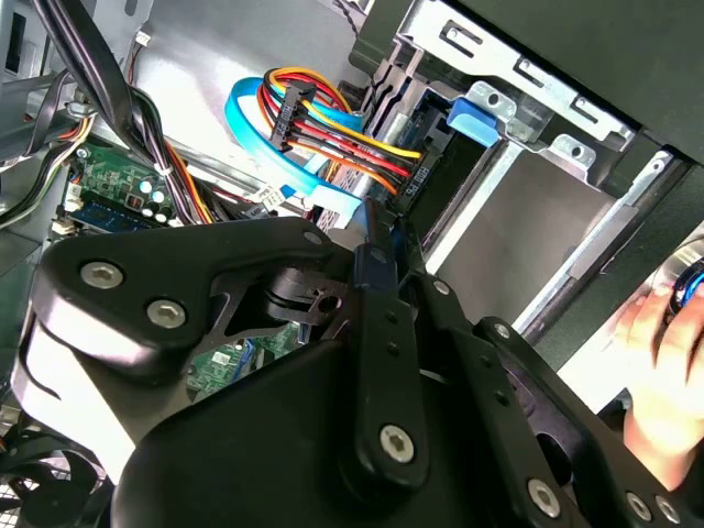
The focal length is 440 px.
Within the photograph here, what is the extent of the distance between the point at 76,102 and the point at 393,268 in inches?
8.54

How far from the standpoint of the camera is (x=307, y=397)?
0.075 metres

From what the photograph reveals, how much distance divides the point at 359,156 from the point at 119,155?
209mm

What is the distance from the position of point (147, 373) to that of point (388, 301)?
0.052m

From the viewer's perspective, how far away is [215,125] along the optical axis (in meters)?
0.291

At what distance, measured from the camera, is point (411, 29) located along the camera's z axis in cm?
11.9

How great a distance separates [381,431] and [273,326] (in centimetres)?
5.6

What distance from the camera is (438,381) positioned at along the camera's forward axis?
9.3 cm

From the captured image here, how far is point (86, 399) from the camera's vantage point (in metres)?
0.067

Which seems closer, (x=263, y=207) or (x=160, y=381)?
(x=160, y=381)

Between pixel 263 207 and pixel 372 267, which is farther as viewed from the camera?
pixel 263 207

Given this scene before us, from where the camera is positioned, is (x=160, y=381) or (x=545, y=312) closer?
(x=160, y=381)

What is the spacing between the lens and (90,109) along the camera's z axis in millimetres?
243

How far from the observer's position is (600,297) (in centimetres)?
15.8

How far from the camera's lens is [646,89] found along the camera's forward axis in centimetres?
12.5

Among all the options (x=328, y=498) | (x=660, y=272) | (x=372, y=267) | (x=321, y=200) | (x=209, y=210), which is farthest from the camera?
(x=660, y=272)

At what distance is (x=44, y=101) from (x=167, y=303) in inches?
7.48

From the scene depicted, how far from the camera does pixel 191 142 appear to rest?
294 mm

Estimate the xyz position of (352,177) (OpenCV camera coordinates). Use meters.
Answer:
(0.001, -0.036, 0.186)

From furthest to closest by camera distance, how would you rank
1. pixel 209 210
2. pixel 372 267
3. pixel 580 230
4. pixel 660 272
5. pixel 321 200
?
pixel 660 272, pixel 209 210, pixel 580 230, pixel 321 200, pixel 372 267

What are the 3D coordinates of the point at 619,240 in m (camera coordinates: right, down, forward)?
(0.094, -0.007, 0.150)

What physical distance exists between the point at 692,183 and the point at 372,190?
0.346 ft

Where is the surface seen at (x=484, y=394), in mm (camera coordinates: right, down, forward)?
(26, 25, 83)
